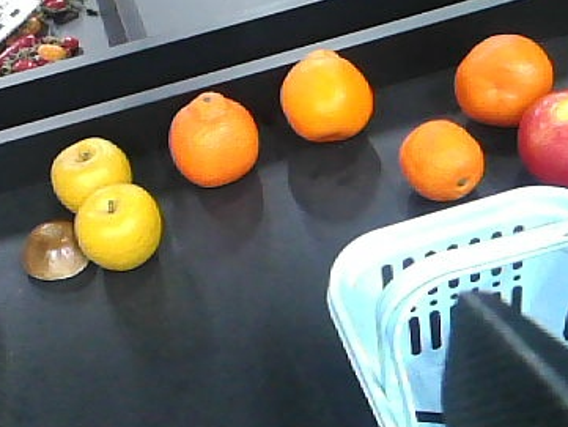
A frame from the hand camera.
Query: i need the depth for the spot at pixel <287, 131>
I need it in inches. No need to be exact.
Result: 33
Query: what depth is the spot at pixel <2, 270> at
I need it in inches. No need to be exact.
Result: 30
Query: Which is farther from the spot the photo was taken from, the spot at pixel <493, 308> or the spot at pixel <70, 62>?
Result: spot at pixel <70, 62>
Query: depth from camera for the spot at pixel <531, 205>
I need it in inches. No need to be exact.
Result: 21
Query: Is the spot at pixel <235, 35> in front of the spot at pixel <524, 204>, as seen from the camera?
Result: no
